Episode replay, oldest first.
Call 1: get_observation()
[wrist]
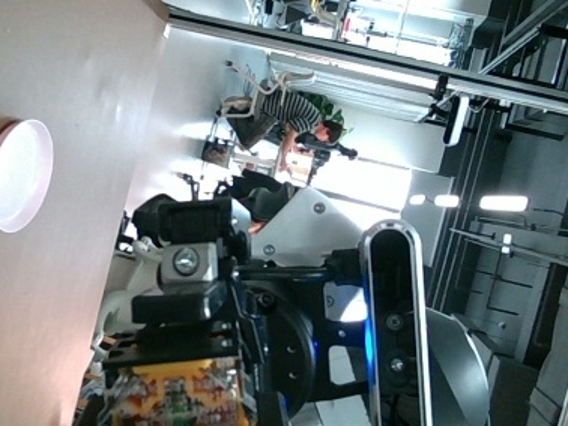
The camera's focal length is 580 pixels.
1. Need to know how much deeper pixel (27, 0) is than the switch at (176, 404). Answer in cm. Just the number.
68.3
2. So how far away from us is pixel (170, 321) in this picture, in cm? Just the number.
16.3
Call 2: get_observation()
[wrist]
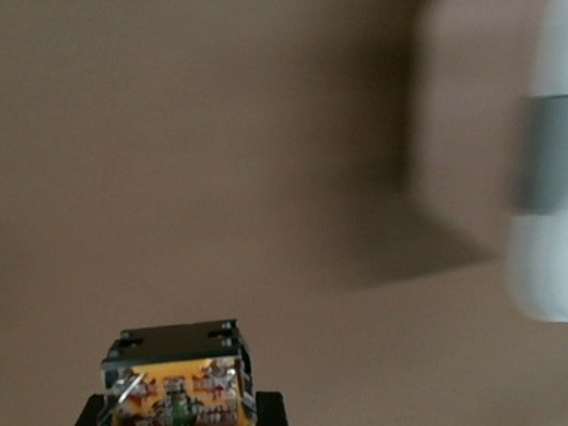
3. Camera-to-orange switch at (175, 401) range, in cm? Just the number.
13.5
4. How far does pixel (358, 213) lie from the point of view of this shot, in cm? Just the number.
46.6
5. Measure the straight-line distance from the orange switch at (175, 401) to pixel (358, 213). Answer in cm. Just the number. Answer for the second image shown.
34.5
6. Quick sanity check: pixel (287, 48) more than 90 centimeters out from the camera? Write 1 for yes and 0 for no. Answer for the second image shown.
0
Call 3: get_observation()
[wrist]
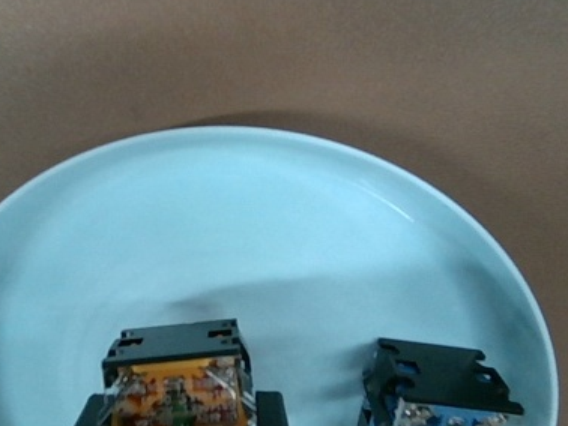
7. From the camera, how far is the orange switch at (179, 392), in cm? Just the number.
13.4
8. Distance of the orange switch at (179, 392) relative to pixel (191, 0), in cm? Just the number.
9.6
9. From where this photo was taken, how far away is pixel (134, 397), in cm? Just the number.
13.3
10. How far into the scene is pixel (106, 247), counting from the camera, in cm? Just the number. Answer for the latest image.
16.4
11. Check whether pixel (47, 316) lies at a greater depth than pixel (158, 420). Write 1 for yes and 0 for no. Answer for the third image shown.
1
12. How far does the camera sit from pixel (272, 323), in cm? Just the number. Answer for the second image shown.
46.6
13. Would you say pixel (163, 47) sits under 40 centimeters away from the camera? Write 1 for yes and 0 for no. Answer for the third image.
1
